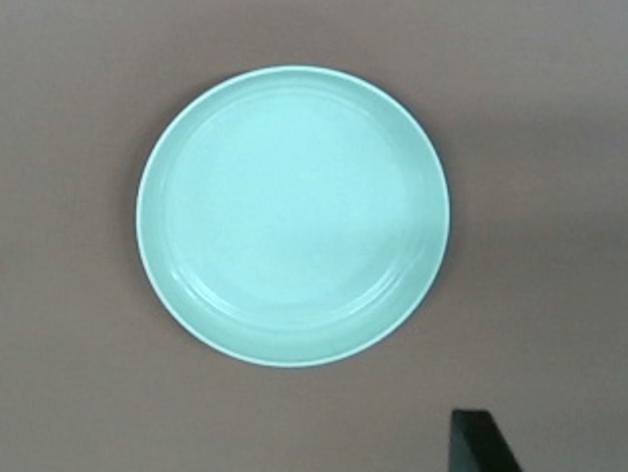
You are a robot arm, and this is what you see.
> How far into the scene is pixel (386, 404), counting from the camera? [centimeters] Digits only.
56.4
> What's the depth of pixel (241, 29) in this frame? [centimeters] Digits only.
47.4
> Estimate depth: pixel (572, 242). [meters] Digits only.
0.538
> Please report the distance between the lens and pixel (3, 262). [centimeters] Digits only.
50.9
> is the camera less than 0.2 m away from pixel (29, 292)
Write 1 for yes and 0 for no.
0
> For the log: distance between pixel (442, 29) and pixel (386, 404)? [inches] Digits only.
10.3
